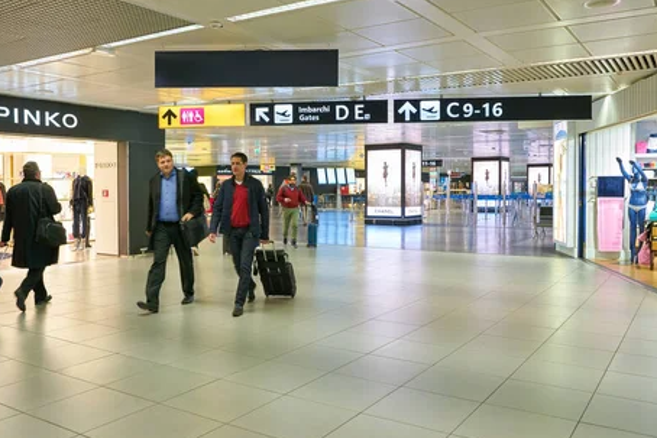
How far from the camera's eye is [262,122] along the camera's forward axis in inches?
352

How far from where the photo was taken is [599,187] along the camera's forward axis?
34.6 ft

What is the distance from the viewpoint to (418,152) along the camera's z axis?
21.5 m

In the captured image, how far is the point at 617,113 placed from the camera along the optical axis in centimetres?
948

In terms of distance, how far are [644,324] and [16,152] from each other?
12.1 meters

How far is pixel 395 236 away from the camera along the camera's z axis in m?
15.9

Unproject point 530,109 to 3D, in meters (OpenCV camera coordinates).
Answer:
(2.91, -1.59, 8.53)

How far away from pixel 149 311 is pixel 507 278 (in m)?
5.08

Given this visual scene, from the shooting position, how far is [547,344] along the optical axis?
4917mm

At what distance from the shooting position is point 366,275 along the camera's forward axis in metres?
8.80

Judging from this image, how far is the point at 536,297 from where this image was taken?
23.2 ft

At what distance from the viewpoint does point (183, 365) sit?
14.0ft

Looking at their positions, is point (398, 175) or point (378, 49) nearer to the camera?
point (378, 49)

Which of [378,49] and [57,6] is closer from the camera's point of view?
[57,6]

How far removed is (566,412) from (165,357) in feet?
9.18

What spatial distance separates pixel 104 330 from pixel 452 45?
4.70m

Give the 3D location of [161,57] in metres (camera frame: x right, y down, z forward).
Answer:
(-1.79, -1.73, 6.18)

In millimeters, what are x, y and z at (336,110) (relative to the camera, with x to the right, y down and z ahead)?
(118, -1645, 8858)

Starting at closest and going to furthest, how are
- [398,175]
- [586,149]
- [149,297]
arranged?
[149,297] < [586,149] < [398,175]

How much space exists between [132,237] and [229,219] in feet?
21.2

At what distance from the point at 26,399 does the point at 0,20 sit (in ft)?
11.8

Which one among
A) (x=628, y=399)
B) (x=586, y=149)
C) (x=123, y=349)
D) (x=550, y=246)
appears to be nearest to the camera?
(x=628, y=399)
